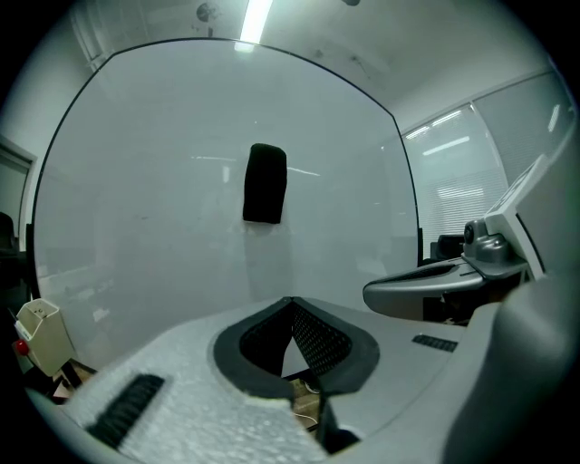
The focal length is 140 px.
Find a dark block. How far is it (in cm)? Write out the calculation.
Pixel: (265, 183)
Edges: (245, 181), (285, 185)
Apparent span = √((285 − 245)² + (185 − 181)²) = 40 px
Real span ≈ 6.0 cm
Distance = focal length × real span ÷ apparent span = 140 × 6.0 ÷ 40 = 21.0 cm
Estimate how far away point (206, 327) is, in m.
0.148
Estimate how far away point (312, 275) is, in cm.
22.6
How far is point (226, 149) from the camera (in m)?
0.176
